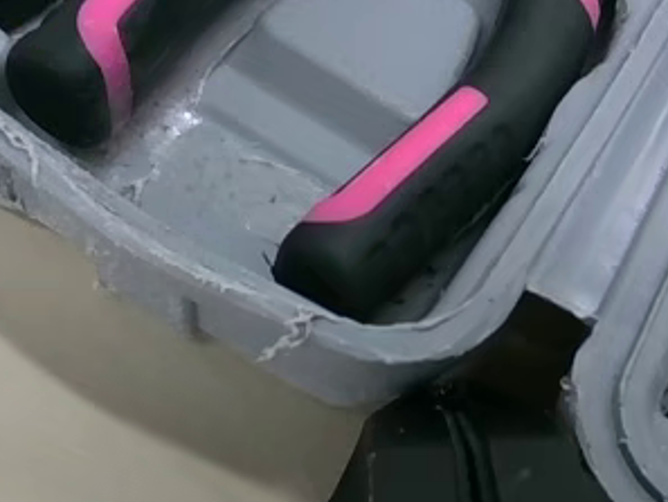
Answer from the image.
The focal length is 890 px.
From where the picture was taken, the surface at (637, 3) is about 12.3 cm away.
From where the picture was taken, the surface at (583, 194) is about 10.0 cm away.
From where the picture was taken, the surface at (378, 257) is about 9.2 cm away.
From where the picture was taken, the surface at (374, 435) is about 8.2 cm away.
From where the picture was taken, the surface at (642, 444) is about 8.0 cm away.
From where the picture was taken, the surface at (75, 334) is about 10.0 cm away.
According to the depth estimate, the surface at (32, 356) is 9.8 cm from the camera.
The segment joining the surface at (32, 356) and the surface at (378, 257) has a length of 4.0 cm.
